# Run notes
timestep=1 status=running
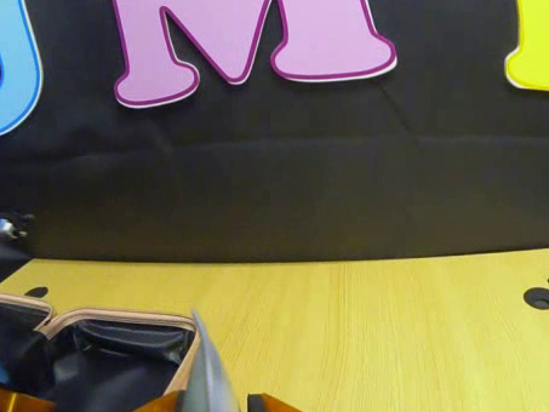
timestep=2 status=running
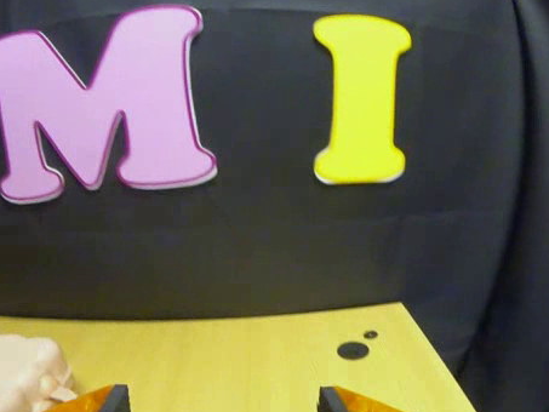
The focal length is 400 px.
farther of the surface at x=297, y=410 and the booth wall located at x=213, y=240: the booth wall located at x=213, y=240
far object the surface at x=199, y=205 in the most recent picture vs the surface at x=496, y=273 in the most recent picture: the surface at x=496, y=273 in the most recent picture
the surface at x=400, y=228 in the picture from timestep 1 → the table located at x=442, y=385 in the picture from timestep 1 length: 28 cm
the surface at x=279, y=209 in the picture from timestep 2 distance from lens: 63 cm
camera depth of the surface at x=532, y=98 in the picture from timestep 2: 63 cm
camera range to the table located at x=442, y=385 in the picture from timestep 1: 35 cm
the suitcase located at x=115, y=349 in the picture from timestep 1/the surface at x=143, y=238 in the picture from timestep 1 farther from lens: the surface at x=143, y=238 in the picture from timestep 1
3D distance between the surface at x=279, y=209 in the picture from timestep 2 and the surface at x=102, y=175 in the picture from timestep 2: 29 cm
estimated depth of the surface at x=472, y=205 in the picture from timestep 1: 54 cm
